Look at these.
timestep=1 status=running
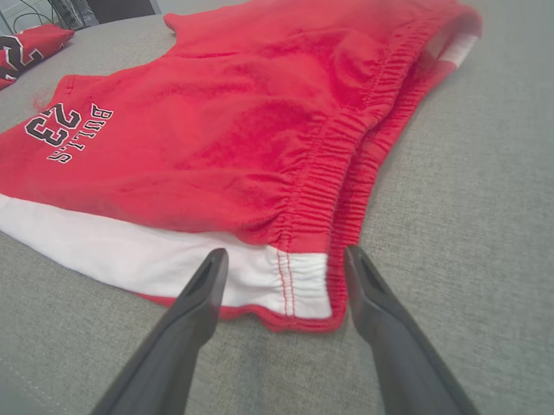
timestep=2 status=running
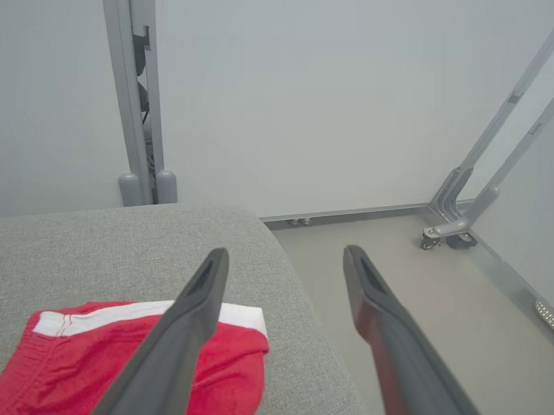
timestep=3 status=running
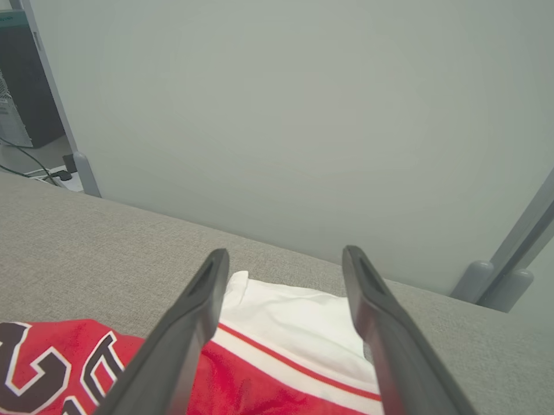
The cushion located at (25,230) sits 300 mm from the camera.
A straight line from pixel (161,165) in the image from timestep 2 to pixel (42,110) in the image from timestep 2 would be 222 mm long.
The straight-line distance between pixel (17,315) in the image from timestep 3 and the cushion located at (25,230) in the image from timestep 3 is 121 mm.
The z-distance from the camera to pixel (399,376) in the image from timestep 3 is 64 mm.
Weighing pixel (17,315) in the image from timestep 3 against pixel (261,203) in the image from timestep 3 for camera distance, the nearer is pixel (17,315) in the image from timestep 3.
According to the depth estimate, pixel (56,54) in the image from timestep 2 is 442 mm from the camera.
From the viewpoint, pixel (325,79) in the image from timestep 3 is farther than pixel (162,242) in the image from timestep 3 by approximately 142 mm.
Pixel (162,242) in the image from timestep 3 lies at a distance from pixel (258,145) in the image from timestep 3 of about 302 mm.
